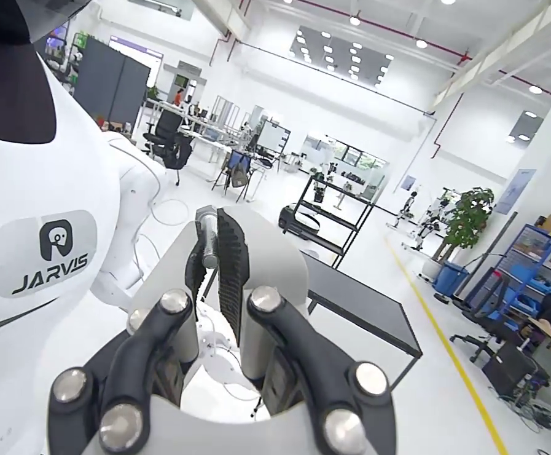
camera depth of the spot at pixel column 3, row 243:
7.1in.
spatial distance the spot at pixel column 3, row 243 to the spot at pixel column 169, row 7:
298.4in.
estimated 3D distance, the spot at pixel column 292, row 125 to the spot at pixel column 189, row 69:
100.3in.
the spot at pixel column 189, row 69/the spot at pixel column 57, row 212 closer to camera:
The spot at pixel column 57, row 212.
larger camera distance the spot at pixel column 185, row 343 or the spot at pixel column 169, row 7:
The spot at pixel column 169, row 7.
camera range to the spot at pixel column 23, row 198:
7.6in.
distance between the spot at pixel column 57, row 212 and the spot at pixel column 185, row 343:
8.1in.
